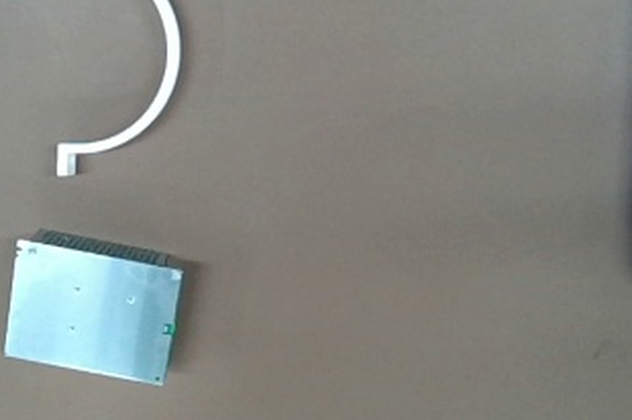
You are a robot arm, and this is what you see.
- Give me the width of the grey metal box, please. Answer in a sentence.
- To fit around the grey metal box, the fingers should spread 13.1 centimetres.
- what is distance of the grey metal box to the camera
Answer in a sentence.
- The grey metal box has a depth from the camera of 61.7 centimetres.
